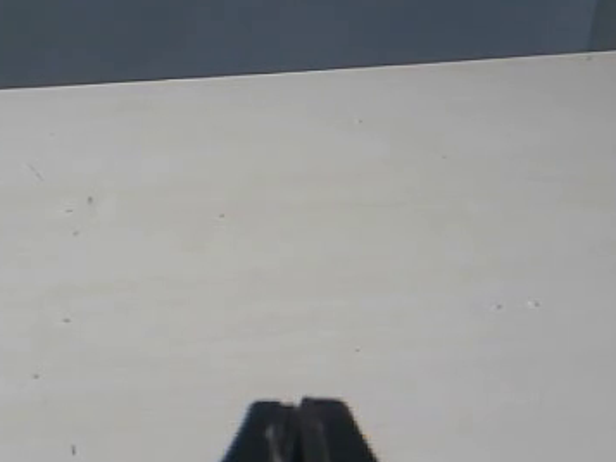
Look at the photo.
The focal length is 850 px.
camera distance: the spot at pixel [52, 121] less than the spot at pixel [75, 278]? no
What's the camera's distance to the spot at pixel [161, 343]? about 41 cm
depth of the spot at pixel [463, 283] about 45 cm
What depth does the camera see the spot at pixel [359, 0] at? about 92 cm
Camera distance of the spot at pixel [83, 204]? about 52 cm
